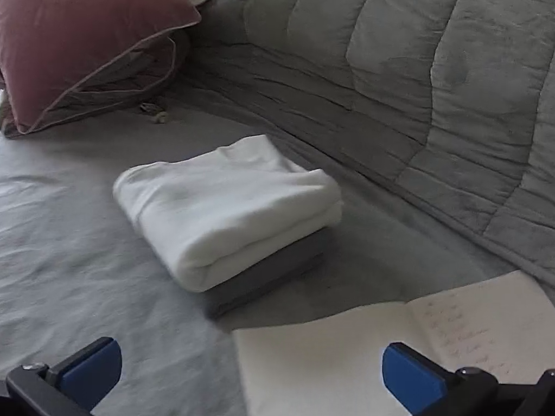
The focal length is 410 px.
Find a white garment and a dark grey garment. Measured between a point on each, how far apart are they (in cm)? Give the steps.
White garment: at (233, 206), depth ≈ 35.4 cm
Dark grey garment: at (276, 272), depth ≈ 37.0 cm
Gap across the image ≈ 7.0 cm
Depth gap = 37.0 − 35.4 = 1.6 cm
Total distance = √(gap across the image² + depth gap²) = √(7.0² + 1.6²) = 7.2 cm
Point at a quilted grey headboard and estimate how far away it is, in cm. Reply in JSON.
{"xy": [493, 49], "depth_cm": 35.0}
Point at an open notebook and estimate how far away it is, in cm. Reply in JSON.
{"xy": [357, 358], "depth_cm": 30.2}
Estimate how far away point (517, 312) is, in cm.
32.5
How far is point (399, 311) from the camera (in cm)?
33.9
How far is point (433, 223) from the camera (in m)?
0.449
